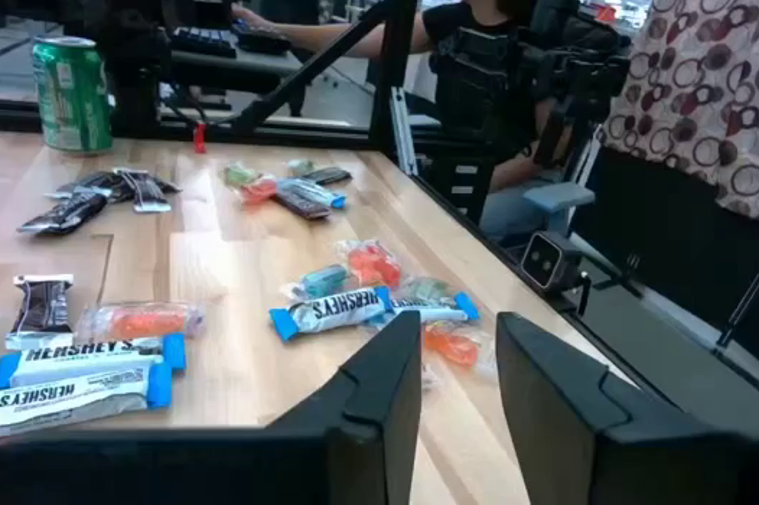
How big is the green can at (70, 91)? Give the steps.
Physical span: about 12.2 cm
Opposite edges: (64, 36), (78, 152)
Span in the image = sqrt((78 - 64)^2 + (152 - 36)^2) = 117 px
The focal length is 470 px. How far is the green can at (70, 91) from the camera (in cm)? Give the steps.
Depth = focal length * physical span / span in the image = 470 * 12.2 / 117 = 49.0 cm
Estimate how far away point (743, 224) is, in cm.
165.5
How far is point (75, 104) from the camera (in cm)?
50.8
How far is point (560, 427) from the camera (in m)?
0.071
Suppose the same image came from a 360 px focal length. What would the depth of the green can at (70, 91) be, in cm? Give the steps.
Depth = focal length * physical span / span in the image = 360 * 12.2 / 117 = 37.5 cm
